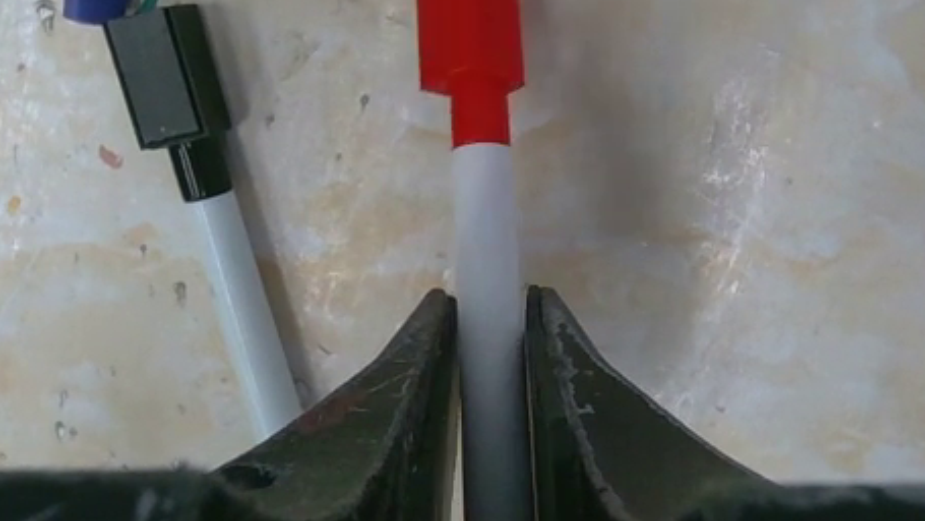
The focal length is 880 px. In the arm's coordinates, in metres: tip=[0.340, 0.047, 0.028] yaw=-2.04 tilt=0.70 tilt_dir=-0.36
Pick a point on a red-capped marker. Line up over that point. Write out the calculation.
Red-capped marker: at (484, 212)
Spot straight below the gripper: (501, 284)
Gap right in the image ≈ 0.000 m
Gap up in the image ≈ 0.020 m
Image right, in the arm's axes = (cos(yaw), sin(yaw)) = (cos(-2.04), sin(-2.04)) = (-0.452, -0.892)
Image up, in the arm's axes = (-sin(yaw), cos(yaw)) = (0.892, -0.452)
Move = gap right × image right + gap up × image up = 0.000 × (-0.452, -0.892) + 0.020 × (0.892, -0.452) = (0.018, -0.009) m
Target = tip + move = (0.340, 0.047) + (0.018, -0.009) = (0.358, 0.038) m
Distance to move = √(0.018² + (-0.009)²) = 0.02012 m
Lined up to begin with (within 0.02 m)? 0.02012 ≥ 0.02, so no
